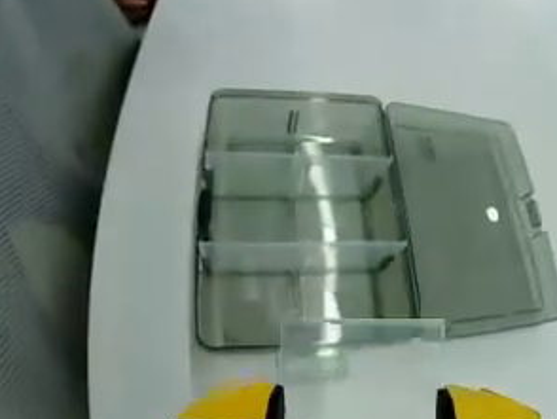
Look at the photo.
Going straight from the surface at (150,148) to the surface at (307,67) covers 15 cm.
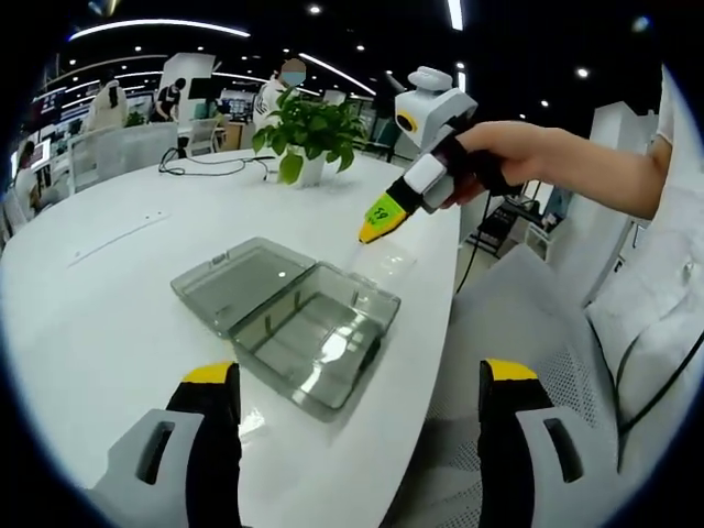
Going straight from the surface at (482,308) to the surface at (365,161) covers 142 cm.
